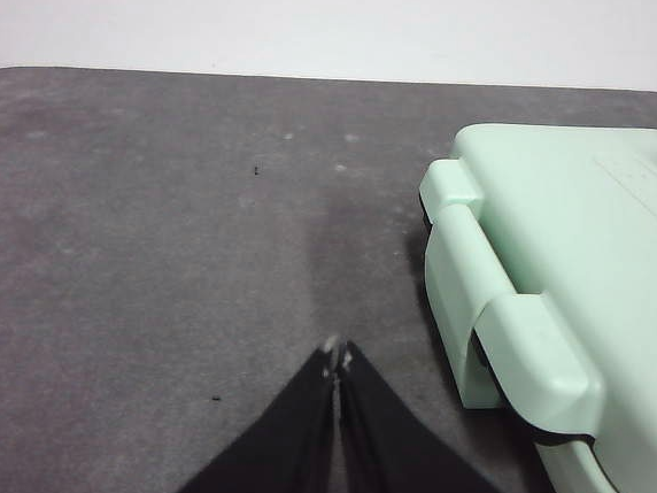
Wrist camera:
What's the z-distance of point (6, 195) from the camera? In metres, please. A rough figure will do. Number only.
0.39
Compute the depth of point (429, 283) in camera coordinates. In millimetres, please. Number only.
296
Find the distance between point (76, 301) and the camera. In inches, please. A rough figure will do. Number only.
12
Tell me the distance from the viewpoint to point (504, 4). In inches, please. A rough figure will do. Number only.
26
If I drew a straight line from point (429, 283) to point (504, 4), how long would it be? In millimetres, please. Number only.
508
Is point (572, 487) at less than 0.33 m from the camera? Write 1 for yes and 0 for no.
1
